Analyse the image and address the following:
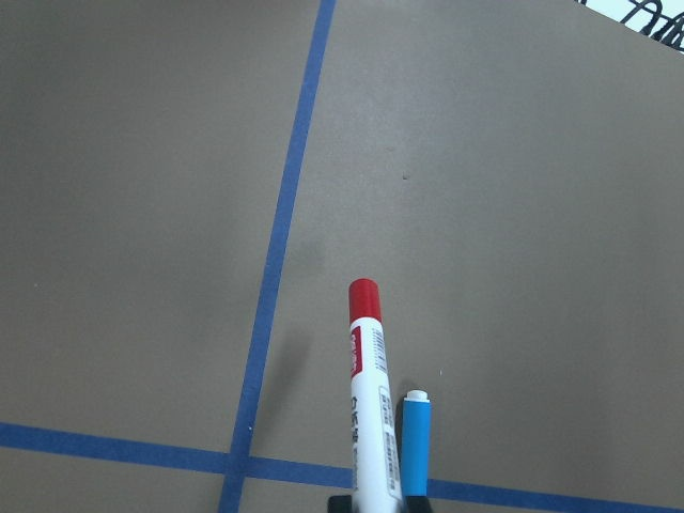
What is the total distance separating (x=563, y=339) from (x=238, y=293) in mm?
221

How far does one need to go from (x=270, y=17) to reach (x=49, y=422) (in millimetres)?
265

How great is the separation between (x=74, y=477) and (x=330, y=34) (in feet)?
0.97

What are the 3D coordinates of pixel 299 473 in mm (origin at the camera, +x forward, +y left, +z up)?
(261, 22, -113)

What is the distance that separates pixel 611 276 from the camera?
0.37 m

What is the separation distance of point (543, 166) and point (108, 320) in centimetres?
30.9

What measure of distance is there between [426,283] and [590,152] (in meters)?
0.19

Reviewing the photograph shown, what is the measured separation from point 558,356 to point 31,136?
1.121ft

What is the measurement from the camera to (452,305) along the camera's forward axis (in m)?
0.32

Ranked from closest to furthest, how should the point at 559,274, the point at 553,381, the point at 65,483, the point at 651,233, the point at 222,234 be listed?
1. the point at 65,483
2. the point at 222,234
3. the point at 553,381
4. the point at 559,274
5. the point at 651,233

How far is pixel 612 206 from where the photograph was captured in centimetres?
38.3

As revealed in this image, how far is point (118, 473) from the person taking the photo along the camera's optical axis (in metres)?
0.23

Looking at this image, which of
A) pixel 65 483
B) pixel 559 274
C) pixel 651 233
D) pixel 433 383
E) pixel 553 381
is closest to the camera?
pixel 65 483

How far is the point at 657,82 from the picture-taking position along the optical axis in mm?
435

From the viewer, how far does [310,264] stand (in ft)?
0.95

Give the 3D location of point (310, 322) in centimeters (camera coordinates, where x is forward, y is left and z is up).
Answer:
(28.3, 1.8, -3.6)

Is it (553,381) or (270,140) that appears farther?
(553,381)

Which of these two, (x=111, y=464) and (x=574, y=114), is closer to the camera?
(x=111, y=464)

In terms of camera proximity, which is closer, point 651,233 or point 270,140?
point 270,140

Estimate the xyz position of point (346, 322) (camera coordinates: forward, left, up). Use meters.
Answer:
(0.290, -0.003, -0.037)

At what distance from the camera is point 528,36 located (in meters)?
0.40

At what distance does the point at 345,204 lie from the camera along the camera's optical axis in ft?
1.01

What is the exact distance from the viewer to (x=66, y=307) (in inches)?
9.61
